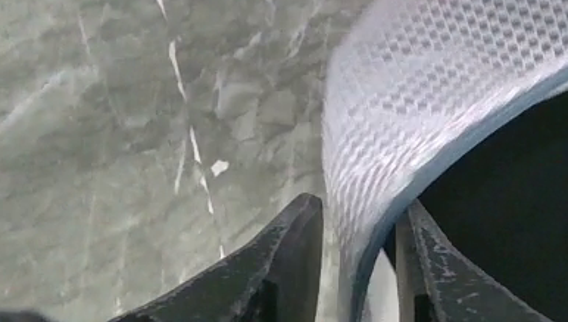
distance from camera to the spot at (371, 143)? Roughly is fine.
roughly 14 cm

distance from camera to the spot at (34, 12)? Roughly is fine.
roughly 28 cm

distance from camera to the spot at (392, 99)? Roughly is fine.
roughly 14 cm

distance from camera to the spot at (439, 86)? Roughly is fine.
roughly 14 cm

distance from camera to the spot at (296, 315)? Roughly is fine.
roughly 12 cm

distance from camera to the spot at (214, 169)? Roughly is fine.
roughly 31 cm

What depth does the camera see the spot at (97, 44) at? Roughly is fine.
roughly 29 cm

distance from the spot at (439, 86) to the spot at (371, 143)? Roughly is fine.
roughly 2 cm

